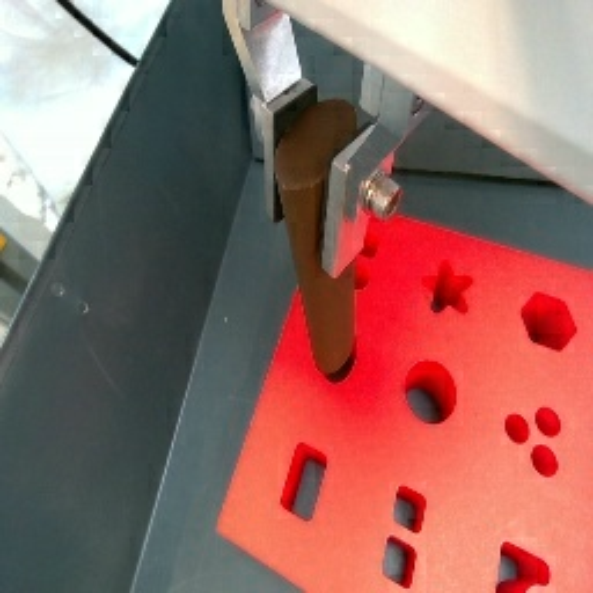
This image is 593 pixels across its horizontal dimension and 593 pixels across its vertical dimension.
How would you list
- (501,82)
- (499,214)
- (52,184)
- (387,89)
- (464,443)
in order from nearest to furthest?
(501,82) → (387,89) → (464,443) → (52,184) → (499,214)

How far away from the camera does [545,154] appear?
6.3 cm

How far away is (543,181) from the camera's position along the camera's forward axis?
14.07 inches

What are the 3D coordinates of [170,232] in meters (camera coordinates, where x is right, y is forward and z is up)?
(-0.110, 0.333, 0.046)

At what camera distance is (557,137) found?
0.199 feet

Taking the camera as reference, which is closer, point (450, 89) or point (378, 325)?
point (450, 89)

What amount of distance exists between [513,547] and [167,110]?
1.195 ft

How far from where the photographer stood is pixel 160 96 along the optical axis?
0.320 metres

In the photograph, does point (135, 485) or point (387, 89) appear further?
point (135, 485)

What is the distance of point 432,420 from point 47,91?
1.291 ft

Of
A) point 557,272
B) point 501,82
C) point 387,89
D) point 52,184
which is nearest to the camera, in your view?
point 501,82

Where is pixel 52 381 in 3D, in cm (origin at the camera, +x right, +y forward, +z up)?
(-16.1, 24.4, -4.2)

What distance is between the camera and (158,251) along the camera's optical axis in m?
0.322

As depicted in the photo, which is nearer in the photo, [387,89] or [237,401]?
[387,89]

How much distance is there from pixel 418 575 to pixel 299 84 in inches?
8.65

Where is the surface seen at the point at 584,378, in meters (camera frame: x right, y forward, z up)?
(0.200, 0.243, -0.041)

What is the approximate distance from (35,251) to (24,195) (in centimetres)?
3.3

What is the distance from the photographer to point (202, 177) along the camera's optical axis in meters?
0.369

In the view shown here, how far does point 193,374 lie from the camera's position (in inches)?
13.91

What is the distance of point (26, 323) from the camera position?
0.231 m

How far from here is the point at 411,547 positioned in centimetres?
22.9

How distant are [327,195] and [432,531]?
190 mm

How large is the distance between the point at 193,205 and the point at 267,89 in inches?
9.96
